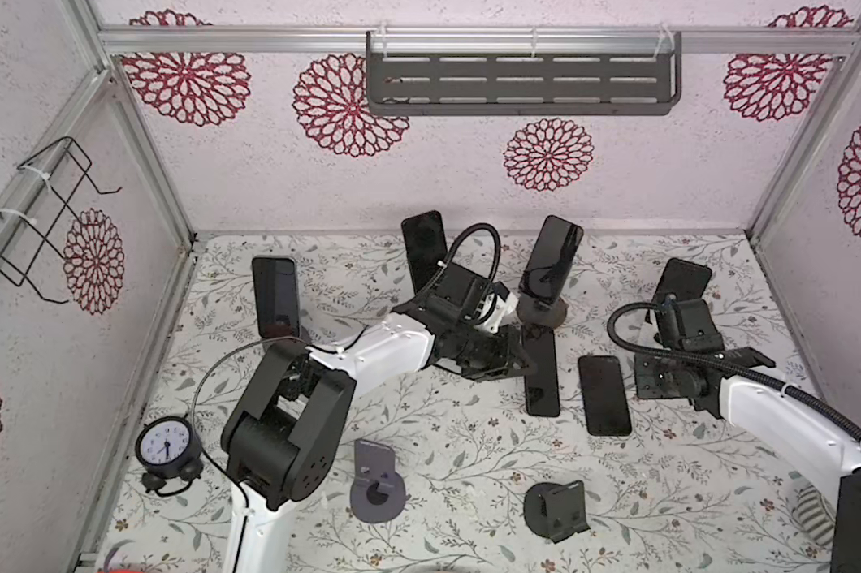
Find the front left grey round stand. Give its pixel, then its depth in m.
(378, 493), 0.846 m
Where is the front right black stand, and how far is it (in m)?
(549, 501), 0.803 m
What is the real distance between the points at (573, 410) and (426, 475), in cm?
26.1
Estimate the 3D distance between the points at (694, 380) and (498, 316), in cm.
30.9
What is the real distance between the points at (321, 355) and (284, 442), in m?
0.090
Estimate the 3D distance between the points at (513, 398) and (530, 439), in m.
0.077
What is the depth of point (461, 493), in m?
0.899
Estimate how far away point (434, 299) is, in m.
0.803
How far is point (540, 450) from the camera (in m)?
0.942
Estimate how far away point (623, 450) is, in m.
0.945
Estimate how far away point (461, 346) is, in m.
0.831
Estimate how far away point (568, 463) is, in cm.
93.1
